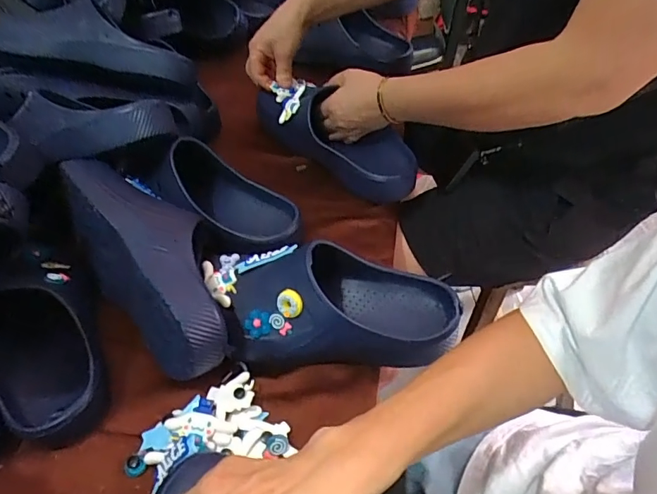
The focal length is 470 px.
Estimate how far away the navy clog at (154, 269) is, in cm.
47.9
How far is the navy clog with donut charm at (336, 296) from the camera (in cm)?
44.9
